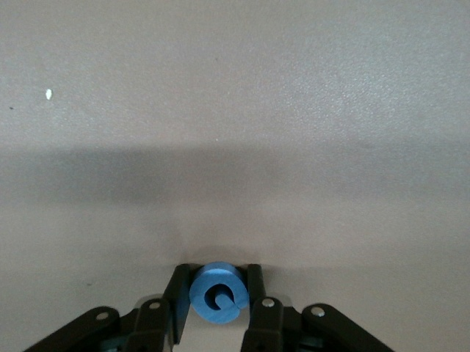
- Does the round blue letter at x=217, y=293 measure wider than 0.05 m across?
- no
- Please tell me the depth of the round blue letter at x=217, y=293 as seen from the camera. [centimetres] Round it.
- Around 15 cm.
